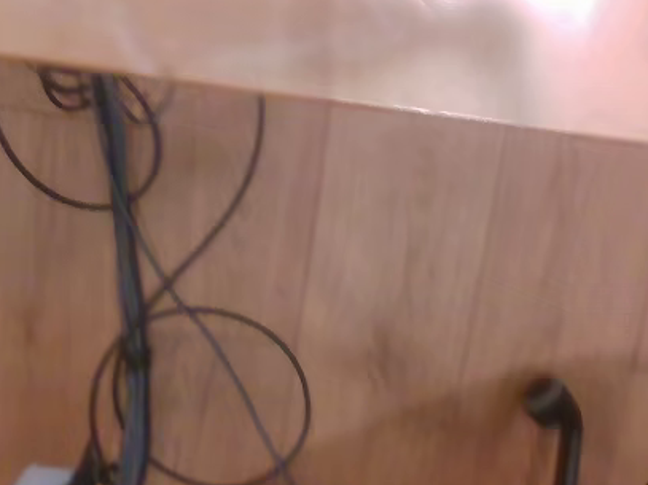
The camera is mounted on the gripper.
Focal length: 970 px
Which would the camera see as farther away: the spot at x=386, y=81 or the spot at x=523, y=317? the spot at x=523, y=317
How far away does the spot at x=311, y=193 sit from the point where this was shot? A rough figure will do. Don't use digits. forty-four inches
Please report the distance between the lens and the spot at x=599, y=231. A rough figure will do. Don't use digits. forty-five inches
Guess how far the spot at x=155, y=449 is from the lens. A rough figure will do. Don't use digits. forty-eight inches
